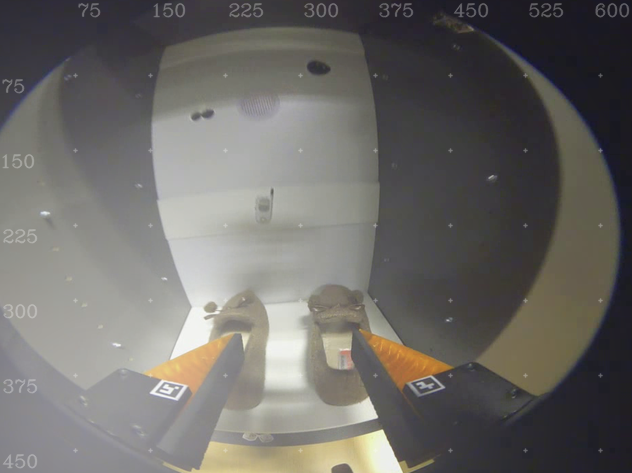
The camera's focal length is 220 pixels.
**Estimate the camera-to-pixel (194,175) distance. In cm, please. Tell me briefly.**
27.8 centimetres, roughly.

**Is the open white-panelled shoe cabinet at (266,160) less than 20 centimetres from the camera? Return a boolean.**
false

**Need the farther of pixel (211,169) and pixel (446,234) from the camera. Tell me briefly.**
pixel (211,169)

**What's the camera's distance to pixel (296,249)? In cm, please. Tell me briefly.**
It's 35.7 centimetres away.

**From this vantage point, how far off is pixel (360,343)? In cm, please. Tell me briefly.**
I'd estimate 12.3 centimetres.

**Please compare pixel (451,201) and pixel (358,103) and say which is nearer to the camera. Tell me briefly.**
pixel (451,201)

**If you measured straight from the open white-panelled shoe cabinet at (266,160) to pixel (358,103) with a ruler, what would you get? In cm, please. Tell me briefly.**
It's about 17.4 centimetres.

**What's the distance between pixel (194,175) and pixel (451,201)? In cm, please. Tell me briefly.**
roughly 32.3 centimetres

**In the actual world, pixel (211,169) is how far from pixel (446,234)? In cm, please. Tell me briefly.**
approx 30.8 centimetres

